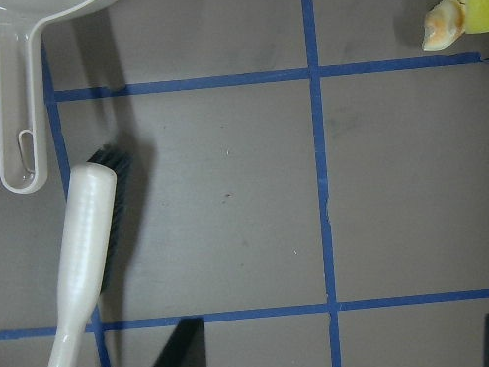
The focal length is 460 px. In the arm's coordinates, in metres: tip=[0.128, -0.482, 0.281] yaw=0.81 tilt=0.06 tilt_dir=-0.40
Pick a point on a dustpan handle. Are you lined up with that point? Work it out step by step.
Dustpan handle: pixel (18, 46)
Where the gripper would land: (318, 176)
Offset right in the image ≈ -0.230 m
Offset up in the image ≈ 0.120 m
Image right, in the arm's axes = (cos(yaw), sin(yaw)) = (cos(0.81), sin(0.81)) = (0.689, 0.724)
Image up, in the arm's axes = (-sin(yaw), cos(yaw)) = (-0.724, 0.689)
Move = offset right · image right + offset up · image up = -0.230 · (0.689, 0.724) + 0.120 · (-0.724, 0.689) = (-0.245, -0.084) m
Goal = tip + move = (0.128, -0.482) + (-0.245, -0.084) = (-0.117, -0.566) m
Length of the move = √((-0.245)² + (-0.084)²) = 0.259 m
Lined up (within 0.02 m)? 0.259 ≥ 0.02, so no
